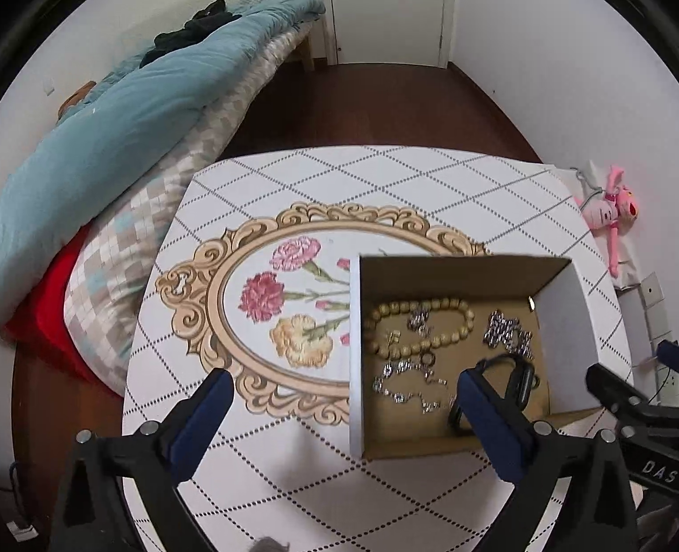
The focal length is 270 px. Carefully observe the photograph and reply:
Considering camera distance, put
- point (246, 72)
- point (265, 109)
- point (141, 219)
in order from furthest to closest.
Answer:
point (265, 109)
point (246, 72)
point (141, 219)

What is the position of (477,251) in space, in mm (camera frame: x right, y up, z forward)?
(139, 26, 249)

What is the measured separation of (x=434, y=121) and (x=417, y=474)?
1.418 metres

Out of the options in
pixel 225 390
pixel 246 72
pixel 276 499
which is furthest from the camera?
pixel 246 72

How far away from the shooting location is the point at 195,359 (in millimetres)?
216

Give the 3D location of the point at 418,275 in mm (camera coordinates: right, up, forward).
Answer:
(56, 1, 187)

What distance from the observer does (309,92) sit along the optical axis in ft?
4.543

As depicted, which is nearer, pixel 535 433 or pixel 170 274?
pixel 535 433

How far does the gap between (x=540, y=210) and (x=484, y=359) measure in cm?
22.8

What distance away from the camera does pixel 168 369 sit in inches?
8.30

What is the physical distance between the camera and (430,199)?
0.934ft

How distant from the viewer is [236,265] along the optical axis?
0.260 m

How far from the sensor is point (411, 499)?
14.9 cm

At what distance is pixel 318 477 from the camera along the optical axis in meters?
0.164

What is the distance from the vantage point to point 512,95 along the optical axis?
0.946m

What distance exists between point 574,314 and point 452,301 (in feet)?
0.360

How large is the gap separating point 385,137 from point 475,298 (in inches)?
42.25

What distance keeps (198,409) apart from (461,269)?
0.578 ft

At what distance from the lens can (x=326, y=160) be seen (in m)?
0.328

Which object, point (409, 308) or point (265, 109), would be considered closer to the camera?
point (409, 308)

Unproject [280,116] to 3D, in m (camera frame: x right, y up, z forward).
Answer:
(-0.312, 0.845, 1.243)

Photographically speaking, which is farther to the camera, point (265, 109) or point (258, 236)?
point (265, 109)

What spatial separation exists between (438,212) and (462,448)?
232 millimetres
